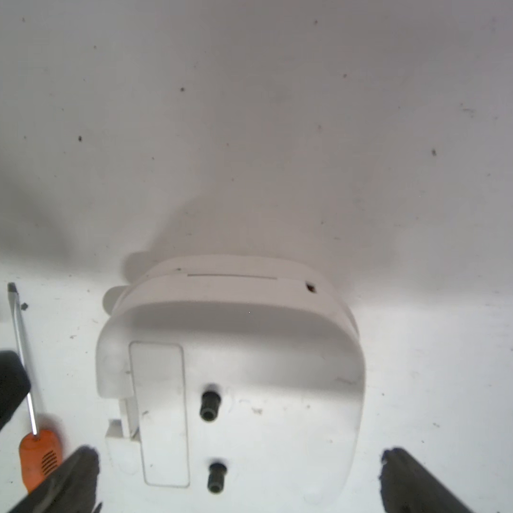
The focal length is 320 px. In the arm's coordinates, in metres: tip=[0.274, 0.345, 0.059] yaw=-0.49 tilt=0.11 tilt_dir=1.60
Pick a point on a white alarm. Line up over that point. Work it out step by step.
White alarm: pixel (230, 356)
Spot straight below the gripper: (238, 425)
Offset right in the picture ≈ -0.003 m
Offset up in the picture ≈ 0.025 m
Picture right, in the arm's axes = (cos(yaw), sin(yaw)) = (cos(-0.49), sin(-0.49)) = (0.882, -0.471)
Picture up, in the arm's axes = (-sin(yaw), cos(yaw)) = (0.471, 0.882)
Move = offset right × picture right + offset up × picture up = -0.003 × (0.882, -0.471) + 0.025 × (0.471, 0.882) = (0.009, 0.023) m
Target = tip + move = (0.274, 0.345) + (0.009, 0.023) = (0.283, 0.368) m
Distance to move = √(0.009² + 0.023²) = 0.025 m
Lined up before the move (within 0.02 m)? 0.025 ≥ 0.02, so no
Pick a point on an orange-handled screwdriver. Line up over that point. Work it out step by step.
Orange-handled screwdriver: pixel (39, 459)
Spot straight below the gripper: (238, 425)
Offset right in the picture ≈ -0.100 m
Offset up in the picture ≈ -0.051 m
Picture right, in the arm's axes = (cos(yaw), sin(yaw)) = (cos(-0.49), sin(-0.49)) = (0.882, -0.471)
Picture up, in the arm's axes = (-sin(yaw), cos(yaw)) = (0.471, 0.882)
Move = offset right × picture right + offset up × picture up = -0.100 × (0.882, -0.471) + (-0.051) × (0.471, 0.882) = (-0.112, 0.002) m
Target = tip + move = (0.274, 0.345) + (-0.112, 0.002) = (0.162, 0.347) m
Distance to move = √((-0.112)² + 0.002²) = 0.112 m
Lined up before the move (within 0.02 m)? 0.112 ≥ 0.02, so no
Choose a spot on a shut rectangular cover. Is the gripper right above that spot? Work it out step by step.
Shut rectangular cover: pixel (160, 414)
Spot straight below the gripper: (238, 425)
Offset right in the picture ≈ -0.027 m
Offset up in the picture ≈ 0.002 m
Picture right, in the arm's axes = (cos(yaw), sin(yaw)) = (cos(-0.49), sin(-0.49)) = (0.882, -0.471)
Picture up, in the arm's axes = (-sin(yaw), cos(yaw)) = (0.471, 0.882)
Move = offset right × picture right + offset up × picture up = -0.027 × (0.882, -0.471) + 0.002 × (0.471, 0.882) = (-0.023, 0.014) m
Target = tip + move = (0.274, 0.345) + (-0.023, 0.014) = (0.251, 0.359) m
Distance to move = √((-0.023)² + 0.014²) = 0.027 m
Lined up (within 0.02 m)? 0.027 ≥ 0.02, so no
